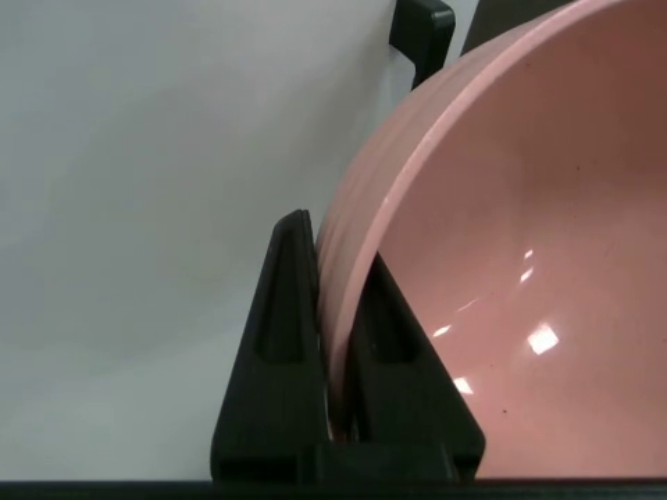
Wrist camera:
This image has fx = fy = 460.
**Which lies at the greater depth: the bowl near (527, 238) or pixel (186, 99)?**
bowl near (527, 238)

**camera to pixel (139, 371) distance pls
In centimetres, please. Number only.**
23.9

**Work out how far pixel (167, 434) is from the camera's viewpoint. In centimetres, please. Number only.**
30.8

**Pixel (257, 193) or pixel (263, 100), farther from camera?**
pixel (257, 193)

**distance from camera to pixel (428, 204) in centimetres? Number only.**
14.7

